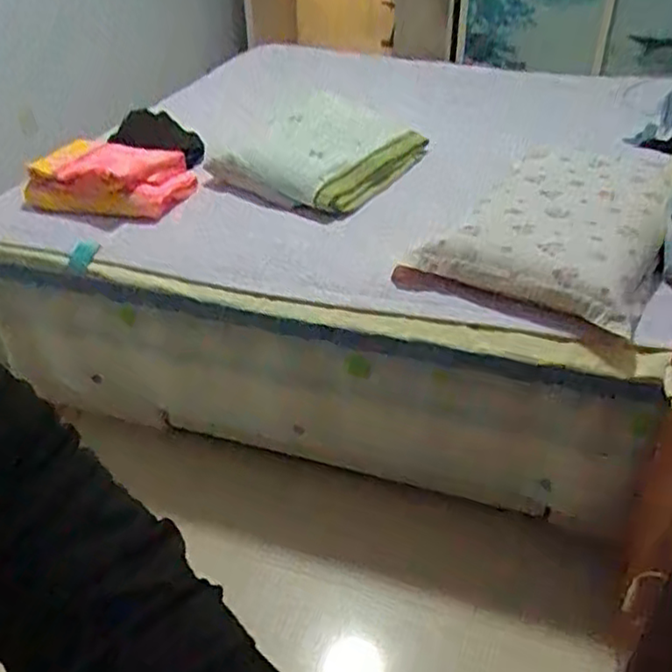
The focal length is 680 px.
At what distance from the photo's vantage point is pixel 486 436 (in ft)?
4.167

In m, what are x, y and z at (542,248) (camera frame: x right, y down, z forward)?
(0.369, -0.156, 1.219)

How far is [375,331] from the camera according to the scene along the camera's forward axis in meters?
1.273

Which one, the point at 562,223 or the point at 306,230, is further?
the point at 306,230

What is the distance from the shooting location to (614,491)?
47.51 inches

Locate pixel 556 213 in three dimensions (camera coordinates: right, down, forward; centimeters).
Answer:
(42.4, -23.6, 131.4)

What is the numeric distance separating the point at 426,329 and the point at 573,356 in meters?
0.259

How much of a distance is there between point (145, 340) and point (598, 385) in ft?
2.980

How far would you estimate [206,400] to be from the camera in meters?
1.483

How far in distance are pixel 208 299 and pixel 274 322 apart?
158 mm

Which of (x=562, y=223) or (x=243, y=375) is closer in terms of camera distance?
(x=562, y=223)

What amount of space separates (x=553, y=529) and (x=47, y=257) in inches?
46.65

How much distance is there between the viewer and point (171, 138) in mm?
1704

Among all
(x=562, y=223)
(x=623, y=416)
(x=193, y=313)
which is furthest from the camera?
(x=193, y=313)

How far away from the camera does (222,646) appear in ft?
1.003

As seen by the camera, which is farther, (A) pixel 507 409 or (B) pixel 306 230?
(B) pixel 306 230

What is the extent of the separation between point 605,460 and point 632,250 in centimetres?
38.0

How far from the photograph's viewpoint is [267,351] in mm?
1380

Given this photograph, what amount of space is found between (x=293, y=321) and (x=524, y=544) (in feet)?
2.073

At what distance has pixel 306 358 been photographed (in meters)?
1.341

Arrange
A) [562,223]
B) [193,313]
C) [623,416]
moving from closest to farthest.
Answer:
[623,416] < [562,223] < [193,313]

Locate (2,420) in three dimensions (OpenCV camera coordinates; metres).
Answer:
(-0.152, 0.039, 0.313)

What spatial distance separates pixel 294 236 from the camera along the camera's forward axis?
57.78 inches
